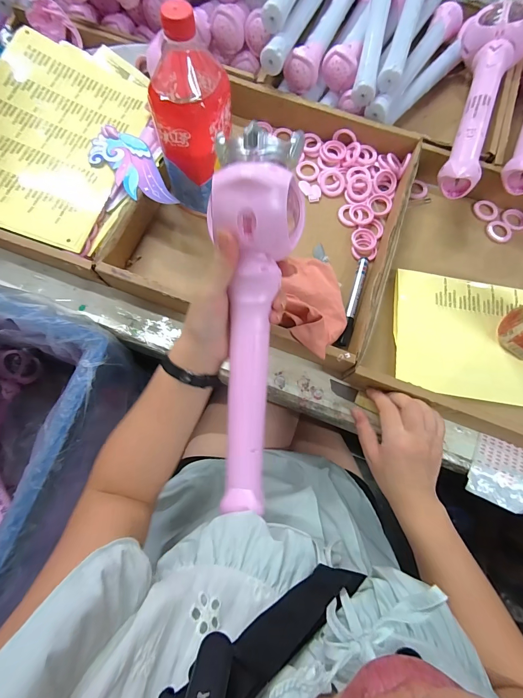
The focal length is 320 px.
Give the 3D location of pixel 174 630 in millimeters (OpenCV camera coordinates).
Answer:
(-52, 170, 194)

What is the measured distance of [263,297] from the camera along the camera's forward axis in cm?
29.1

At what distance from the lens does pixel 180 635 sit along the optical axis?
19.4 centimetres

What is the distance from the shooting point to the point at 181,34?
302 millimetres

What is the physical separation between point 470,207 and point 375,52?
0.273 metres

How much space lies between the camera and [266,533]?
0.283 metres

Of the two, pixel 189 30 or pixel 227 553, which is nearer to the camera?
pixel 227 553

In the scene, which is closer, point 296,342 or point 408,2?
point 296,342

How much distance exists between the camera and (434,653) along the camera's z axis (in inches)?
8.75

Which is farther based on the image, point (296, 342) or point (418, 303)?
point (418, 303)

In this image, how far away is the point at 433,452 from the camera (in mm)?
356

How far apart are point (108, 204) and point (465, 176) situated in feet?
1.594

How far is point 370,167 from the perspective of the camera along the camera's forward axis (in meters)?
0.511

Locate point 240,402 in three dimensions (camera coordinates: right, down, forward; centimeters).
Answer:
(-2.0, 5.2, 31.0)

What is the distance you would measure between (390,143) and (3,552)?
0.729 metres

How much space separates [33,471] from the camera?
1.179ft

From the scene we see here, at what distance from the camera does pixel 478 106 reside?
45.4 centimetres

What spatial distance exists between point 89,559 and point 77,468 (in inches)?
9.38

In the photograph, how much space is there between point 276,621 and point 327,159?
0.580 m

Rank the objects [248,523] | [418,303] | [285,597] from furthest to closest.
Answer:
[418,303] > [248,523] > [285,597]

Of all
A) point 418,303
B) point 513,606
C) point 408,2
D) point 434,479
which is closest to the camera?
point 434,479

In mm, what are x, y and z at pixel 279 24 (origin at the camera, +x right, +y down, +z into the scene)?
(25, -457, 452)

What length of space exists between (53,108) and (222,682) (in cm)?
66.0
